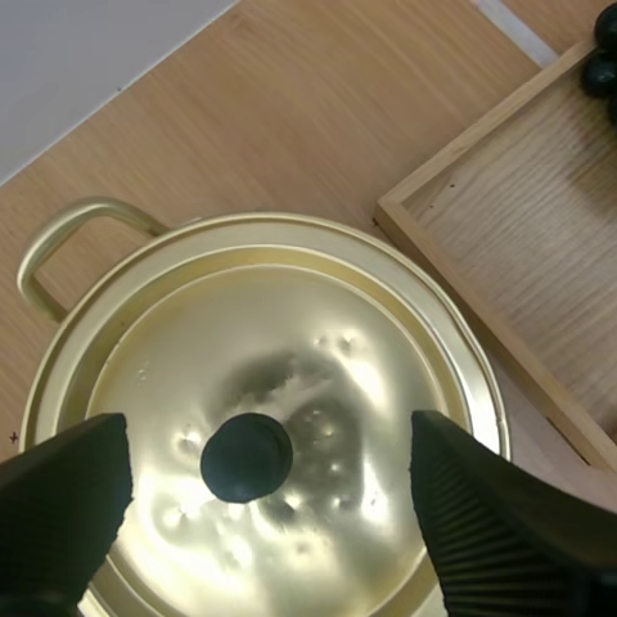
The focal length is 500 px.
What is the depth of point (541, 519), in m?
0.065
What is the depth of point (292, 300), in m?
0.186
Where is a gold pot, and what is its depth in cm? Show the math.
Location: (292, 318)
Opposite edges: (27, 408), (501, 408)
Apparent size = 501 - 27 = 474 px
Real size: about 16.8 cm
Depth = focal length * real size / apparent size = 500 * 16.8 / 474 = 17.7 cm
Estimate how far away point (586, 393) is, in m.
0.233
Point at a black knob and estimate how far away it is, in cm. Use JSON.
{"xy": [246, 462], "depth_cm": 14.7}
